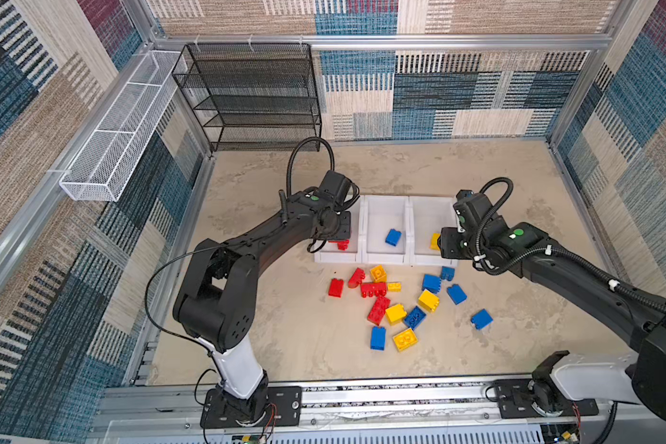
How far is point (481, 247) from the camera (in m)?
0.621
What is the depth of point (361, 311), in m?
0.885
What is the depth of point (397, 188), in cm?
111.1
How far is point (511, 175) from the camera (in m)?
1.138
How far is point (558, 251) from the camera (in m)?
0.550
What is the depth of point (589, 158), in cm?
108.3
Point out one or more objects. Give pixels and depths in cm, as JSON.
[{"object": "yellow lego brick studs", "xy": [379, 275], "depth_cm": 89.4}, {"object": "blue lego in bin", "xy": [393, 236], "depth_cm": 99.7}, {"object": "long red flat lego", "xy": [380, 288], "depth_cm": 88.0}, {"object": "blue lego brick", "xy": [447, 273], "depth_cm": 90.7}, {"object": "blue lego brick", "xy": [457, 295], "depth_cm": 89.3}, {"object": "yellow lego brick", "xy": [428, 299], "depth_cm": 86.6}]
